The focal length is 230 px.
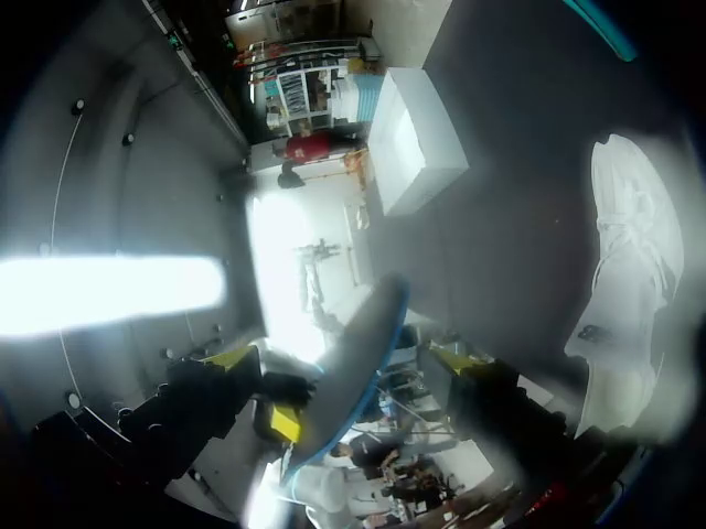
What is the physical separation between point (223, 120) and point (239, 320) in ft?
13.159

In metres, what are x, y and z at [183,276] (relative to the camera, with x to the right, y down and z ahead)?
(-2.347, 0.123, 2.778)

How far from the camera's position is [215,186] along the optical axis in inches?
153.94

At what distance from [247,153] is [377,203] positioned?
466.9 cm

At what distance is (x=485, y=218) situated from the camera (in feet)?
1.236

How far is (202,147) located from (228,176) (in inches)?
52.07

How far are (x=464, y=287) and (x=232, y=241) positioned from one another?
4775 millimetres

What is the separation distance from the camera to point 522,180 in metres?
0.257

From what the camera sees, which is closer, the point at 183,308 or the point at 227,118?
the point at 183,308

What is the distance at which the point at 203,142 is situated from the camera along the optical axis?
313.1cm

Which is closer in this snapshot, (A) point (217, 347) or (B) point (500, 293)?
(B) point (500, 293)

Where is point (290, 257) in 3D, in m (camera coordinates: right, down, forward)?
(-0.421, -0.077, 1.731)

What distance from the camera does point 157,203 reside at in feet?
7.334

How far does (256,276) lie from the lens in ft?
14.593

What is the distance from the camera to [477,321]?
46.3 centimetres

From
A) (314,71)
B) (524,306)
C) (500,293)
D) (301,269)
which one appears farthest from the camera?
(314,71)

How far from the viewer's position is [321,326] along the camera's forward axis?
161.1 centimetres

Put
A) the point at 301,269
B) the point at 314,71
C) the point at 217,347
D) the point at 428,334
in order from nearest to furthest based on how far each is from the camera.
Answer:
the point at 301,269, the point at 428,334, the point at 314,71, the point at 217,347

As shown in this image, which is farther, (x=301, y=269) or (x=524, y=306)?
(x=301, y=269)

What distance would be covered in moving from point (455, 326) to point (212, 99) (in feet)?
14.670

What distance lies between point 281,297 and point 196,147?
3276mm

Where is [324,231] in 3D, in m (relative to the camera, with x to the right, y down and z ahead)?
(-0.424, -0.702, 4.562)

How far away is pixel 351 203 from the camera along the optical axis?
4618mm
